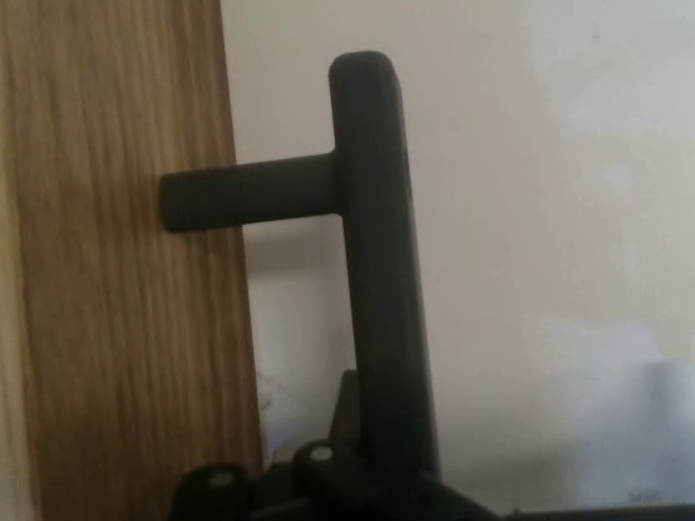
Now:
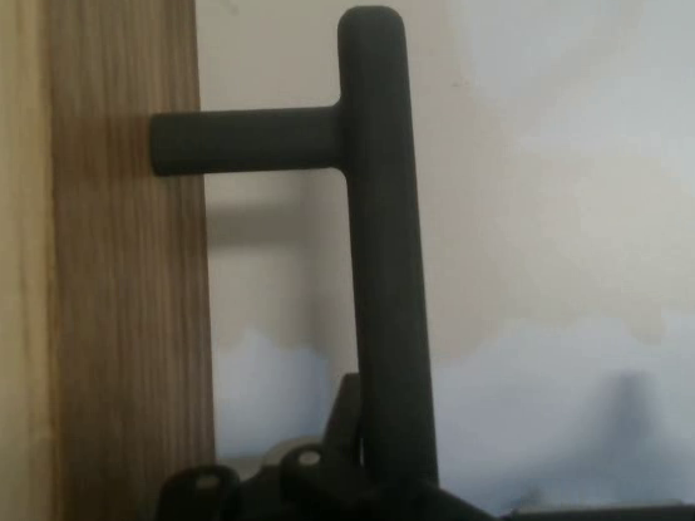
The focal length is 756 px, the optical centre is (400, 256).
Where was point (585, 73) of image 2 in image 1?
out of view
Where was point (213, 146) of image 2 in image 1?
moved
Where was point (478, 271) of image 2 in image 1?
out of view
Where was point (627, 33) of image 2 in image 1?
out of view
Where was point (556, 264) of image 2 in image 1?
out of view
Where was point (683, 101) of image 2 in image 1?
out of view
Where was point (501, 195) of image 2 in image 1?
out of view
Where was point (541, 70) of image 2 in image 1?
out of view
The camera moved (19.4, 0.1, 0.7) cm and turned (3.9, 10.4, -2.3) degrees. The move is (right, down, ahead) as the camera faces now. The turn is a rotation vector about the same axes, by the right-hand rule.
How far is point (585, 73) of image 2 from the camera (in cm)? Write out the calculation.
In image 1: out of view, so can't triangulate
Depth by eye ≈ 24.0 cm
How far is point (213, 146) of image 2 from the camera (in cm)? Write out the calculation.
In image 1: it moved, so can't triangulate
Depth by eye ≈ 14.4 cm
